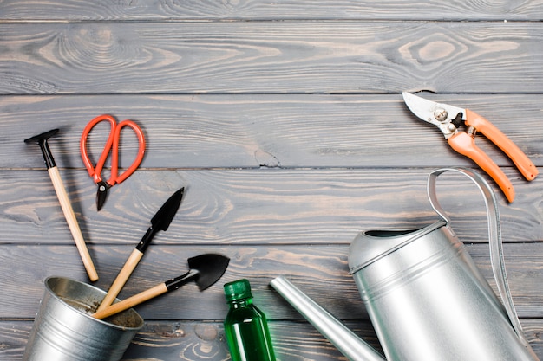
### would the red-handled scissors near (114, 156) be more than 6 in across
no

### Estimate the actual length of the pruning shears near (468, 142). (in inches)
7.9

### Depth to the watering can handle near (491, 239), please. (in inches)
31.7

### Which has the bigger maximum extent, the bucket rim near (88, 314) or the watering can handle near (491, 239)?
watering can handle

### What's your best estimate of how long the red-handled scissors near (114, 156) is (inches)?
4.8

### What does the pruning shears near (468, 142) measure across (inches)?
2.1

